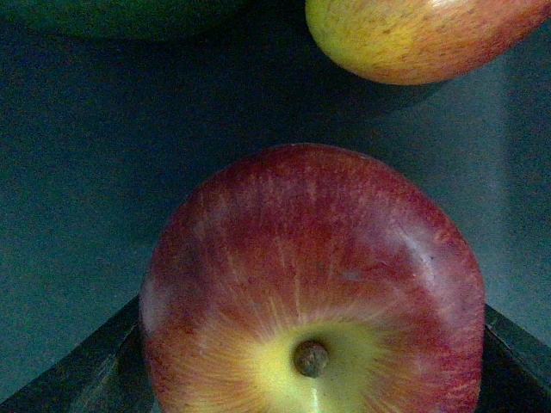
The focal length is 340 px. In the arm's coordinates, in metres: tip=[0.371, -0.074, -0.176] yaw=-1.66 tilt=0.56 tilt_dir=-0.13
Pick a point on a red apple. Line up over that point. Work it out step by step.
Red apple: at (314, 285)
Going straight down, the gripper lands at: (302, 287)
Offset right in the image ≈ -0.003 m
Offset up in the image ≈ 0.007 m
Image right, in the arm's axes = (cos(yaw), sin(yaw)) = (cos(-1.66), sin(-1.66)) = (-0.089, -0.996)
Image up, in the arm's axes = (-sin(yaw), cos(yaw)) = (0.996, -0.089)
Move = offset right · image right + offset up · image up = -0.003 · (-0.089, -0.996) + 0.007 · (0.996, -0.089) = (0.007, 0.002) m
New position = tip + move = (0.371, -0.074) + (0.007, 0.002) = (0.378, -0.072) m
Length of the move = √(0.007² + 0.002²) = 0.007 m
Lined up to begin with (within 0.02 m)? 0.007 < 0.02, so yes
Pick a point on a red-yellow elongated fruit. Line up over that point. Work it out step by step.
Red-yellow elongated fruit: at (413, 39)
Going straight down, the gripper lands at: (302, 287)
Offset right in the image ≈ 0.023 m
Offset up in the image ≈ 0.063 m
Image right, in the arm's axes = (cos(yaw), sin(yaw)) = (cos(-1.66), sin(-1.66)) = (-0.089, -0.996)
Image up, in the arm's axes = (-sin(yaw), cos(yaw)) = (0.996, -0.089)
Move = offset right · image right + offset up · image up = 0.023 · (-0.089, -0.996) + 0.063 · (0.996, -0.089) = (0.061, -0.029) m
New position = tip + move = (0.371, -0.074) + (0.061, -0.029) = (0.432, -0.103) m
Length of the move = √(0.061² + (-0.029)²) = 0.068 m
Lined up to begin with (within 0.02 m)? 0.068 ≥ 0.02, so no
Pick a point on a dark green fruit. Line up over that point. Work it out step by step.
Dark green fruit: at (121, 13)
Going straight down, the gripper lands at: (302, 287)
Offset right in the image ≈ -0.051 m
Offset up in the image ≈ 0.073 m
Image right, in the arm's axes = (cos(yaw), sin(yaw)) = (cos(-1.66), sin(-1.66)) = (-0.089, -0.996)
Image up, in the arm's axes = (-sin(yaw), cos(yaw)) = (0.996, -0.089)
Move = offset right · image right + offset up · image up = -0.051 · (-0.089, -0.996) + 0.073 · (0.996, -0.089) = (0.077, 0.044) m
New position = tip + move = (0.371, -0.074) + (0.077, 0.044) = (0.448, -0.030) m
Length of the move = √(0.077² + 0.044²) = 0.089 m
Lined up to begin with (within 0.02 m)? 0.089 ≥ 0.02, so no
